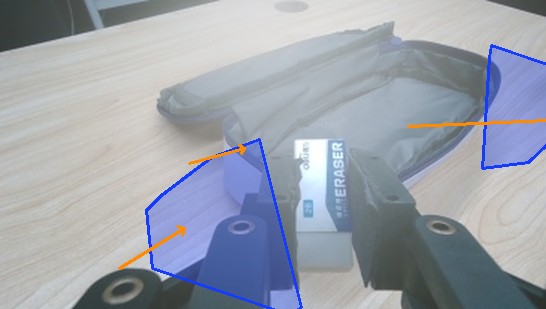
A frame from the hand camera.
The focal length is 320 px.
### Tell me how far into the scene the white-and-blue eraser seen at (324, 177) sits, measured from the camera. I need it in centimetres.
10.8

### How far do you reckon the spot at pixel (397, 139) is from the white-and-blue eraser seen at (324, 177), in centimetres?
13.9

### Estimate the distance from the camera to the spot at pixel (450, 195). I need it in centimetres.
21.0

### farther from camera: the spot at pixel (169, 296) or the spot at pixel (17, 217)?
spot at pixel (17, 217)

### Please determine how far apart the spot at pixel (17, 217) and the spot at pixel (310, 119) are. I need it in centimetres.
21.0

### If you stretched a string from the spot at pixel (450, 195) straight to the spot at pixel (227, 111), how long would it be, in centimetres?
16.3

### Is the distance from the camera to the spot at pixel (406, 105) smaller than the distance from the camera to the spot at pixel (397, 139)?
No

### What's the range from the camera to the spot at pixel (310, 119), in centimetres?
26.1

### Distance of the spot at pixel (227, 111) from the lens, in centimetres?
23.0

